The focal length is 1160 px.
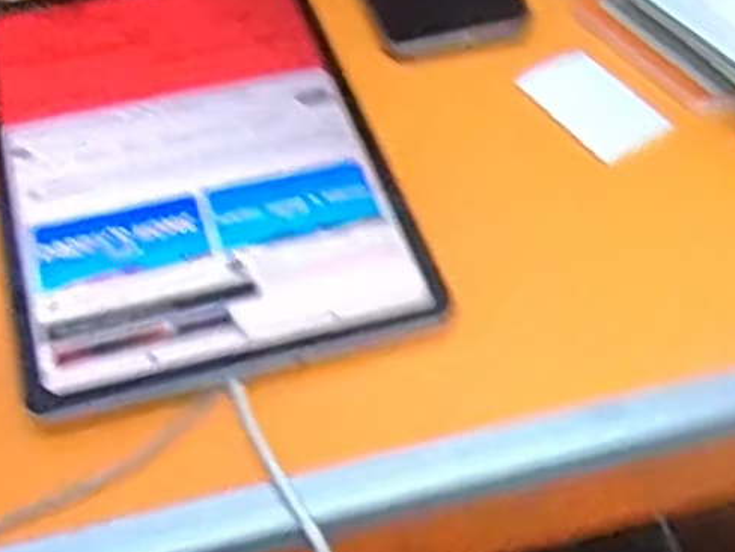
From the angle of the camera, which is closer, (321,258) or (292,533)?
(292,533)

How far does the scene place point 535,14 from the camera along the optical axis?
0.572m

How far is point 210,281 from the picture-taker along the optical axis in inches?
18.12

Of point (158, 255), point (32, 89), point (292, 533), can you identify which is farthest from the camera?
point (32, 89)

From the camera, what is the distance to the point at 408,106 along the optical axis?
0.540m

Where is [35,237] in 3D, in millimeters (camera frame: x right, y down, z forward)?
(-135, -16, 471)

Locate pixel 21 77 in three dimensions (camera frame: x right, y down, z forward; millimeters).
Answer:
(-161, -92, 536)

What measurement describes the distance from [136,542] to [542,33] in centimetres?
31.4

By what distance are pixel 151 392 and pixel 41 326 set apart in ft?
0.167

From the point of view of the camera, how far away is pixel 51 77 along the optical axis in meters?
0.535

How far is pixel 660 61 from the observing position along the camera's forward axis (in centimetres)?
55.8

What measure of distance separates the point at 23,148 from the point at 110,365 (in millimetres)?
125

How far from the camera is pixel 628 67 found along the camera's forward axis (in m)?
0.555

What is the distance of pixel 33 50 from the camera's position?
550mm

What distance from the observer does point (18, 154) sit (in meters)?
0.501

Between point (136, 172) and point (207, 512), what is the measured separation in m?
0.159

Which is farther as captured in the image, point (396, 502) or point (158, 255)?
point (158, 255)

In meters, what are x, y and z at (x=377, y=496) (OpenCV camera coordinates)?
(0.003, 0.078, 0.414)

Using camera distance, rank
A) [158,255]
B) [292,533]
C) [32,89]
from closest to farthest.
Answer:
[292,533] < [158,255] < [32,89]

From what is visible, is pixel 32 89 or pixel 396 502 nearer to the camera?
pixel 396 502

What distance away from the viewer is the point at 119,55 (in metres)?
0.536

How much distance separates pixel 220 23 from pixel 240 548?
26.2cm

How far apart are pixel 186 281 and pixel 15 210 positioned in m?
0.083
